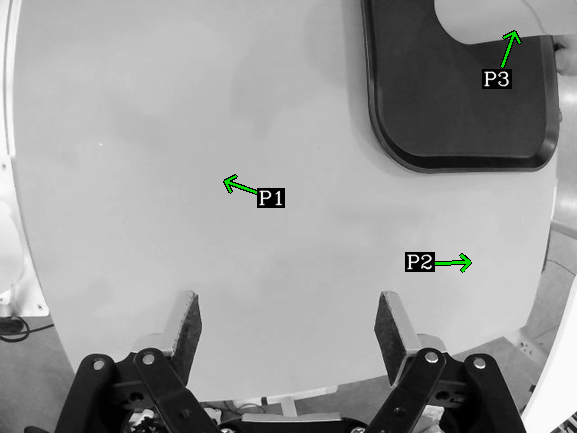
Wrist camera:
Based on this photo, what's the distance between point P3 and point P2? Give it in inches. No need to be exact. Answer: 10 inches
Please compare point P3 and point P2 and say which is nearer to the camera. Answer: Point P3
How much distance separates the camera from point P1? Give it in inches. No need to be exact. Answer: 10 inches
